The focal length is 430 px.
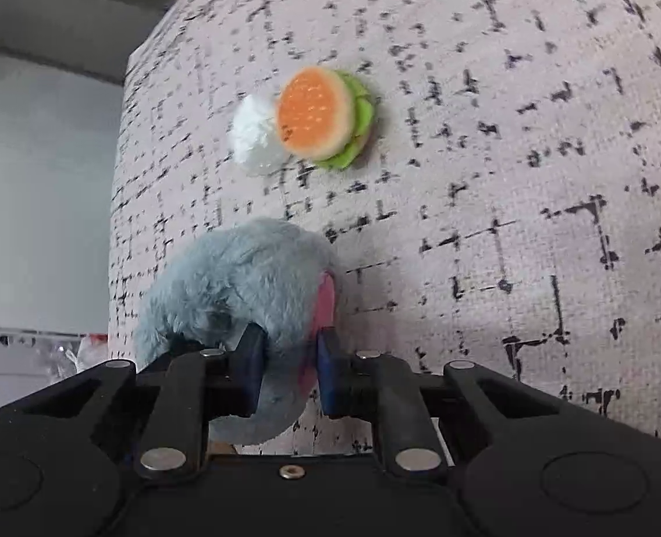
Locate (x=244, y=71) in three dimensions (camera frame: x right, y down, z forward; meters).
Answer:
(-0.062, -0.145, 0.294)

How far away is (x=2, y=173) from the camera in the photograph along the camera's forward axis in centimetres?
106.9

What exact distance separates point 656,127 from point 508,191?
0.205ft

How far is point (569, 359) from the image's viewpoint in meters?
0.130

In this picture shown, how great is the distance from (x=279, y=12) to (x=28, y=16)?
3.945 feet

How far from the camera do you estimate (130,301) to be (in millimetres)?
428

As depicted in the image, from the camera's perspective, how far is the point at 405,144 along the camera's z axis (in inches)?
7.65

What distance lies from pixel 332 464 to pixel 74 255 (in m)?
1.461

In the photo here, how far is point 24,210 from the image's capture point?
1133 mm

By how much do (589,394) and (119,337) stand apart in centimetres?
45.1

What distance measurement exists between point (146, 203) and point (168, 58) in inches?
6.19

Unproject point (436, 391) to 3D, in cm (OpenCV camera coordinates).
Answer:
(2.3, 2.7, 9.0)

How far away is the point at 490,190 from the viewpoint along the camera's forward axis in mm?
156

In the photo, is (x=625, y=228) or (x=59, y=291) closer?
(x=625, y=228)

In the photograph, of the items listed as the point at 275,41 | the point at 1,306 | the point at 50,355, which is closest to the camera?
the point at 275,41

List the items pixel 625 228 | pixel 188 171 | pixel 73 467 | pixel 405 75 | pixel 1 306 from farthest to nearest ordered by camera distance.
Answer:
pixel 1 306 → pixel 188 171 → pixel 405 75 → pixel 625 228 → pixel 73 467

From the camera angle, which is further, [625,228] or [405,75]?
[405,75]

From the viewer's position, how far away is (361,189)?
213 millimetres

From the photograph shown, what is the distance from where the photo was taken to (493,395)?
84 millimetres

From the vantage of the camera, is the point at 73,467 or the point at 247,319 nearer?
the point at 73,467

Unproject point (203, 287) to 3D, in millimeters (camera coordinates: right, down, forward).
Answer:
(-41, 6, 138)

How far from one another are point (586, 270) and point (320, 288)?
90mm

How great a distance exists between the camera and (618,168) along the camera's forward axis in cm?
12.0
